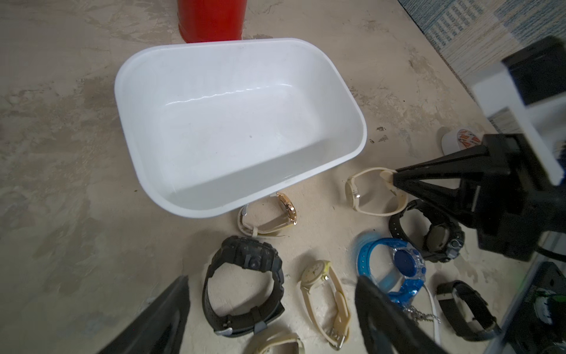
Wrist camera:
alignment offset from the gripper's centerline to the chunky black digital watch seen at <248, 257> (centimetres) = left: 2 and down: 4
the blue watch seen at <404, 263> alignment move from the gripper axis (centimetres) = right: 16 and down: 11
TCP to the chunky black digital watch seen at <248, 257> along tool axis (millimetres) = 52
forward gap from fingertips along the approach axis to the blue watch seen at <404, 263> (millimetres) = 104
